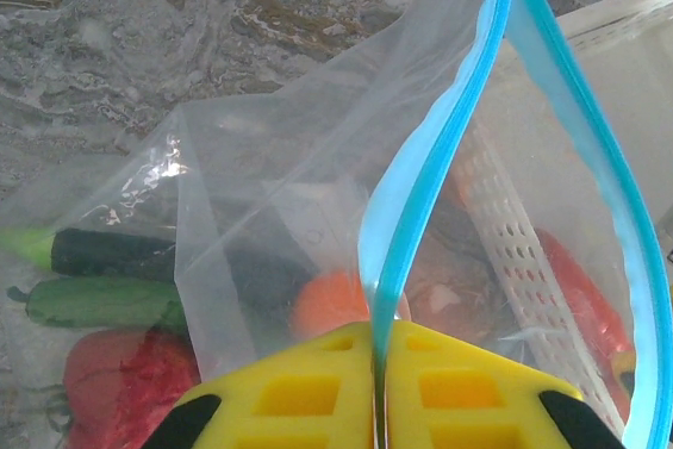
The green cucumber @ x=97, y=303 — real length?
8.4 centimetres

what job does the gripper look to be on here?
It seems to be handling a clear zip-top bag by its blue-edged opening, near some produce.

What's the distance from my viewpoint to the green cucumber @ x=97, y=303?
25.3 centimetres

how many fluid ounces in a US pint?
16 US fluid ounces

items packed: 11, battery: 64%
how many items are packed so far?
11 items have been packed so far.

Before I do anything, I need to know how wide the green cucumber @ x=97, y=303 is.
2.7 centimetres

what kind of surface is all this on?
A grey-brown, stone-patterned surface

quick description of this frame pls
Yellow gripper fingers are at the blue edge of a clear plastic bag, with red, green, orange and dark produce seen through it and a pale perforated container on the right.

